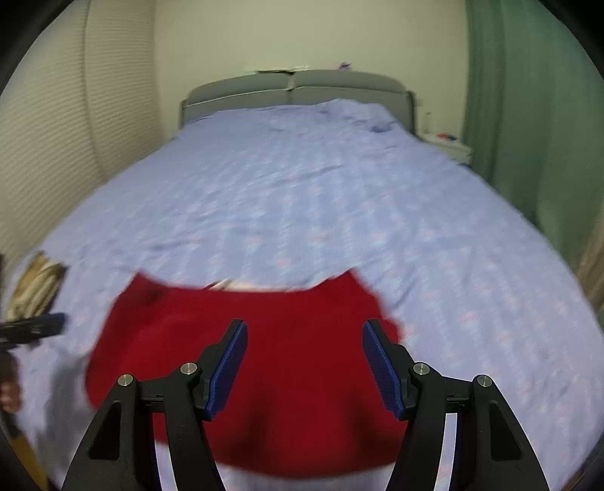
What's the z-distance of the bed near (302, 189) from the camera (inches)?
approx. 19.4 inches
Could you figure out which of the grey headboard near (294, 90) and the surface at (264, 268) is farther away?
the grey headboard near (294, 90)
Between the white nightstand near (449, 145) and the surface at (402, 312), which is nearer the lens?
the surface at (402, 312)
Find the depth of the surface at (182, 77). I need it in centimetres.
approx. 141.0 centimetres
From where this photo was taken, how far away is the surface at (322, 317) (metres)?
approx. 0.239 metres
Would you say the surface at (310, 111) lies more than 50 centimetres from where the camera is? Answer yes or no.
yes
